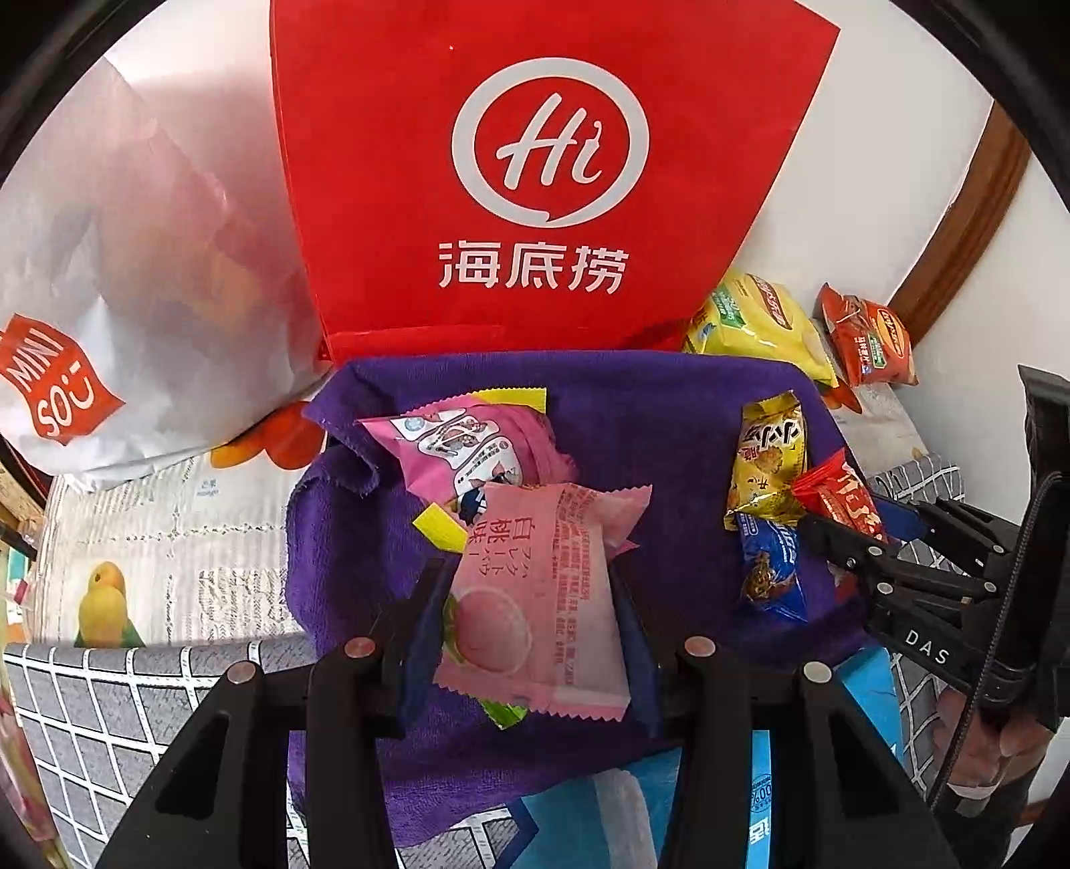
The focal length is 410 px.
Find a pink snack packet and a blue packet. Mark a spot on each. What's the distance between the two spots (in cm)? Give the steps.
Pink snack packet: pixel (543, 587), depth ≈ 10.0 cm
Blue packet: pixel (769, 569), depth ≈ 19.2 cm
Gap across the image ≈ 13.0 cm
Depth gap = 19.2 - 10.0 = 9.2 cm
Distance = sqrt(gap across the image^2 + depth gap^2) = sqrt(13.0^2 + 9.2^2) = 15.9 cm
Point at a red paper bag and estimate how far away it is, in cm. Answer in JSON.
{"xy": [535, 168], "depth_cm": 14.0}
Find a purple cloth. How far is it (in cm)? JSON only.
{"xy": [602, 402], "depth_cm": 24.7}
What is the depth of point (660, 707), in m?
0.064
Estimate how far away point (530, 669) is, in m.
0.090
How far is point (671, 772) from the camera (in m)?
0.106
